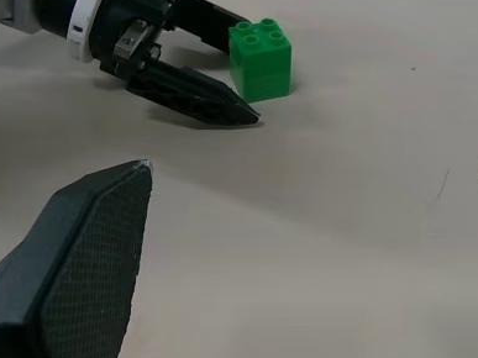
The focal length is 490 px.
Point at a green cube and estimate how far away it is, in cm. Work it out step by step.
Position in the image: (261, 49)
Endpoints: (260, 22), (260, 100)
Size in the image = 100 − 22 = 78 px
Actual size ≈ 4.8 cm
Distance from the camera = focal length × actual size ÷ size in the image = 490 × 4.8 ÷ 78 = 30.2 cm
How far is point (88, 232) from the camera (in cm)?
6.9
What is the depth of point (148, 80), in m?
0.271
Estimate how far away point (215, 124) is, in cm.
28.4
